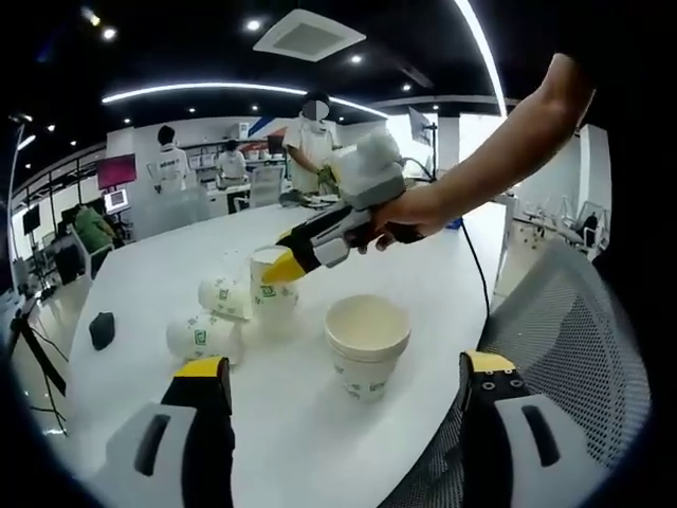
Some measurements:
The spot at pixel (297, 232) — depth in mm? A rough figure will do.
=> 298
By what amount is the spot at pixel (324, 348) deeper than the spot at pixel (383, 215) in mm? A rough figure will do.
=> 46
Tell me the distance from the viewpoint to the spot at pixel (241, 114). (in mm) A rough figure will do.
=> 4492
